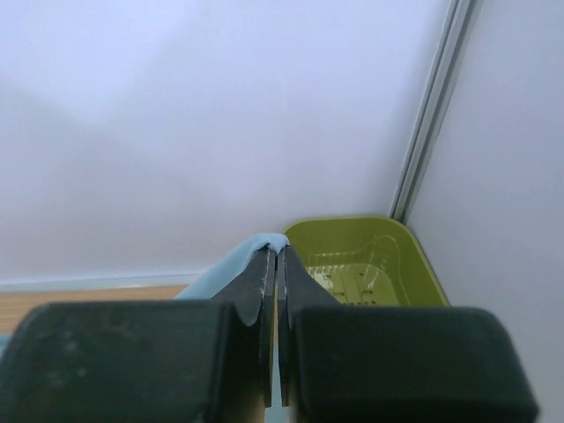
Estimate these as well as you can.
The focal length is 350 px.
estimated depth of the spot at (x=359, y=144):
622 mm
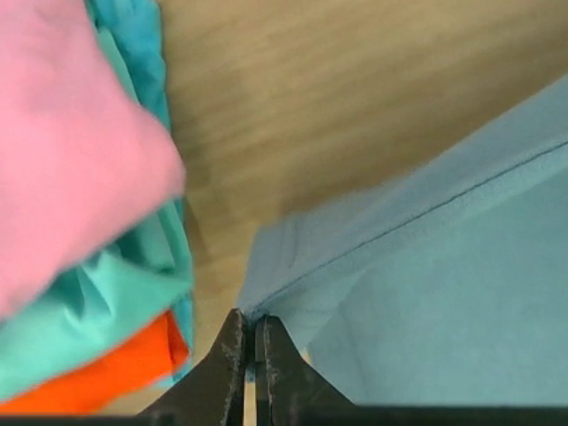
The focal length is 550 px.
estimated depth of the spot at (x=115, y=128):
243 mm
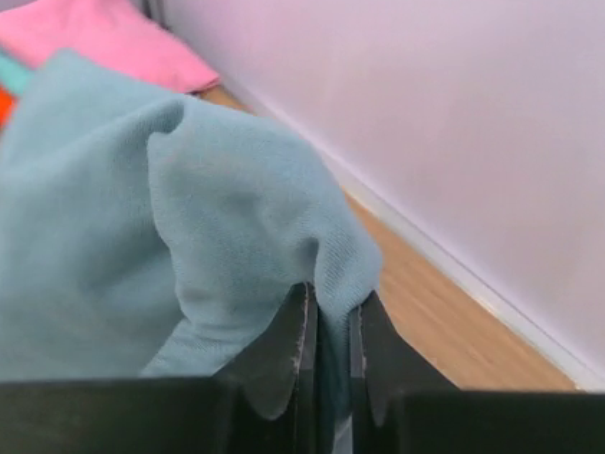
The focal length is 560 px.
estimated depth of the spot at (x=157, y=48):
822 mm
